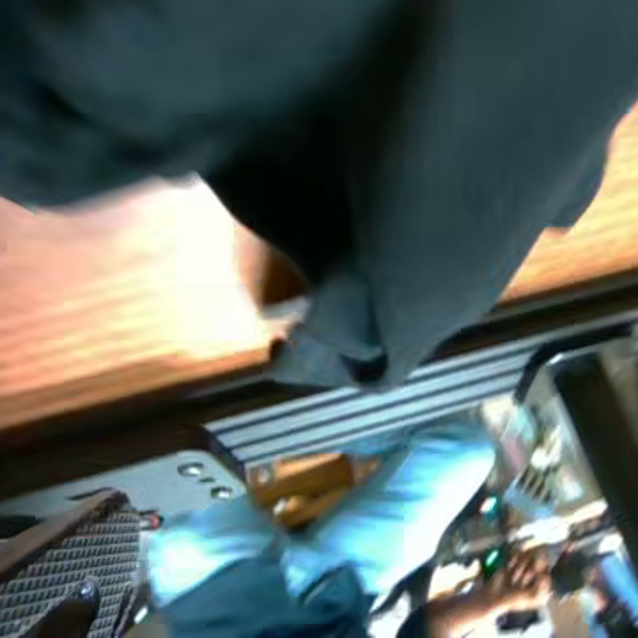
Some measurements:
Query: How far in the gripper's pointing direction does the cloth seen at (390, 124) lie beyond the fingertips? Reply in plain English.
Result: Projected onto the approach axis, the distance from the fingertips to the cloth seen at (390, 124) comes to 2.8 cm.
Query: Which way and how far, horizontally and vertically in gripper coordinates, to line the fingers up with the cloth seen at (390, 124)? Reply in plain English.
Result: The sideways and vertical offset from the gripper's axis to the cloth seen at (390, 124) is 0.2 cm to the left and 6.0 cm up.
